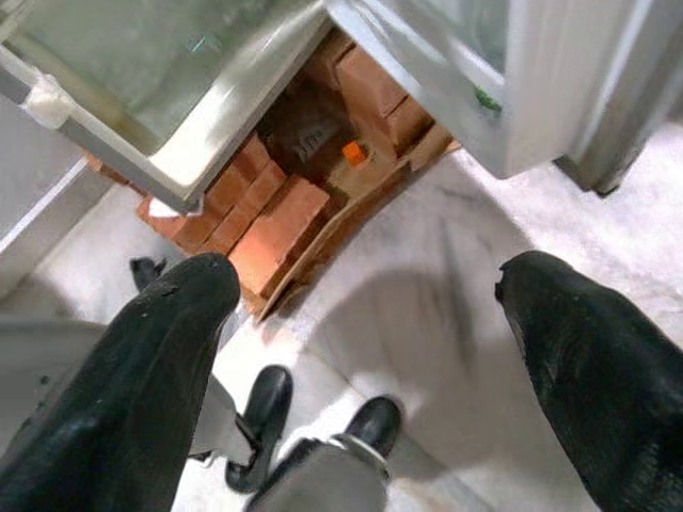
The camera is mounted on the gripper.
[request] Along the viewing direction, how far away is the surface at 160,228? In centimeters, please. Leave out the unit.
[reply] 62.9
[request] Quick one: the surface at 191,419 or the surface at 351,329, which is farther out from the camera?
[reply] surface at 351,329
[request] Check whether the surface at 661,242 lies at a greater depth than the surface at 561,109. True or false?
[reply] True
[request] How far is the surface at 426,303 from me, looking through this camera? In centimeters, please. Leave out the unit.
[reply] 67.8
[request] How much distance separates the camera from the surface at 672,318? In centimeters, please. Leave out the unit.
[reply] 58.8
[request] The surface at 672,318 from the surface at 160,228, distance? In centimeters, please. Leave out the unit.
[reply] 73.2
